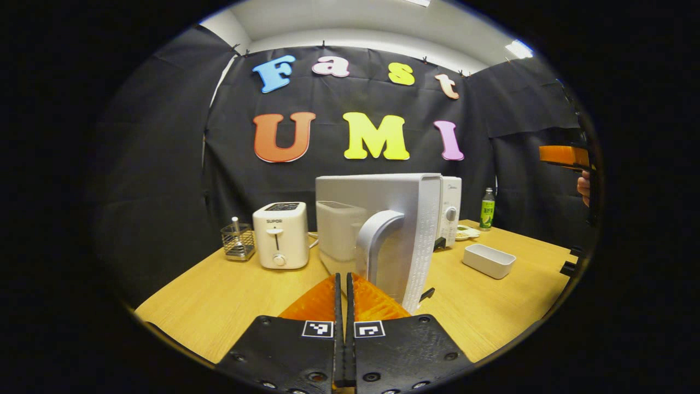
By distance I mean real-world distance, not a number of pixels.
(1) Determine the distance from the spot at (307, 255) to the spot at (248, 185).
Solution: I get 54.8cm.
(2) Looking at this photo, what's the depth of the spot at (394, 108)?
Solution: About 85.9cm.
(3) How far back from the lens is the toaster?
Solution: 36.2cm.
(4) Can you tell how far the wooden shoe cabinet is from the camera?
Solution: The camera can't see the wooden shoe cabinet from here.
